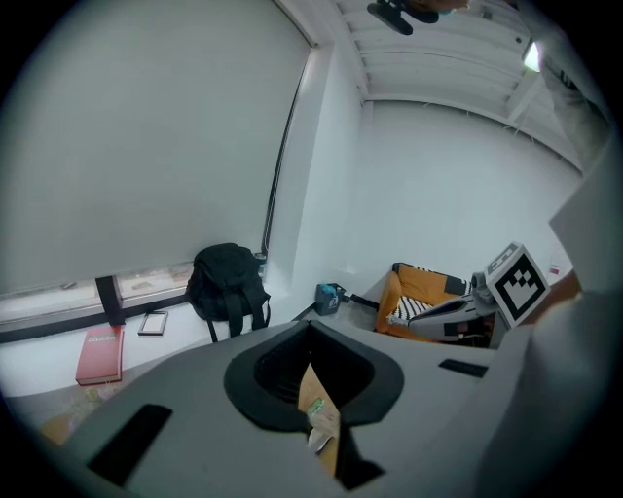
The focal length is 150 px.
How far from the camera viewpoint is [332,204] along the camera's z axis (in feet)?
3.96

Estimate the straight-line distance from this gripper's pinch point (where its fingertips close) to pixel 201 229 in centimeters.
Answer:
70.5

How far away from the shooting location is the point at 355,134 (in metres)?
1.34

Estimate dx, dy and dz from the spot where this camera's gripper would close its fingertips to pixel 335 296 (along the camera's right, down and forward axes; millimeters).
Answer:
(264, 365, 1254)

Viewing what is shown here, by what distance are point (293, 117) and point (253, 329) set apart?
139.1 centimetres

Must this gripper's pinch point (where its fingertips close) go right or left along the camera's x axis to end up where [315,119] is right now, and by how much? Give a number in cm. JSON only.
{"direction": "right", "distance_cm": 4.9}

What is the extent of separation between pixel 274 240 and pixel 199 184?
0.57m

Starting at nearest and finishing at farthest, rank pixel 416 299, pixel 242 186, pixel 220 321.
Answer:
pixel 220 321
pixel 242 186
pixel 416 299

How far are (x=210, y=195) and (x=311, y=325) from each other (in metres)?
0.73

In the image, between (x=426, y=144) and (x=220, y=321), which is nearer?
(x=220, y=321)

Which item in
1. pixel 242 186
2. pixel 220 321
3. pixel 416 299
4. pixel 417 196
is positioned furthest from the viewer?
pixel 417 196

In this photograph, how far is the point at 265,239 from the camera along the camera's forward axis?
0.98 metres

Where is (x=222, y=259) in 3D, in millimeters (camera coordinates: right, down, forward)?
(-383, 29, 612)

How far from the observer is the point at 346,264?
1773 mm

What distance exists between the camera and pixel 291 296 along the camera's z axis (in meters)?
1.00

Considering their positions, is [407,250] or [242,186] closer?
[242,186]

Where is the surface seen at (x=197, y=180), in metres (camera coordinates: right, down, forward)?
(-0.469, -0.310, 0.504)

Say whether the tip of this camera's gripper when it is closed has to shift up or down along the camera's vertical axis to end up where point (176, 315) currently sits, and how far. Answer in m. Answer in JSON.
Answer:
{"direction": "down", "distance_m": 0.236}

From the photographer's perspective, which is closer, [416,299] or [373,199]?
[416,299]

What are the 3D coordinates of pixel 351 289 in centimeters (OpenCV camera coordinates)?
(56.4, 46.2, 177.2)

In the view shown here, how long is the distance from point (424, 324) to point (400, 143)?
2.01 meters

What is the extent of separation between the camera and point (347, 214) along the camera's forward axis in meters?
1.61

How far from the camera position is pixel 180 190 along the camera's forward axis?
45.7cm

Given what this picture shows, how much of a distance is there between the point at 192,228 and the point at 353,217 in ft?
5.16

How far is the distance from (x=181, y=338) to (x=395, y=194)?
6.671ft

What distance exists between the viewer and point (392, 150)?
4.444 feet

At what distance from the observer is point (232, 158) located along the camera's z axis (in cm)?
60.6
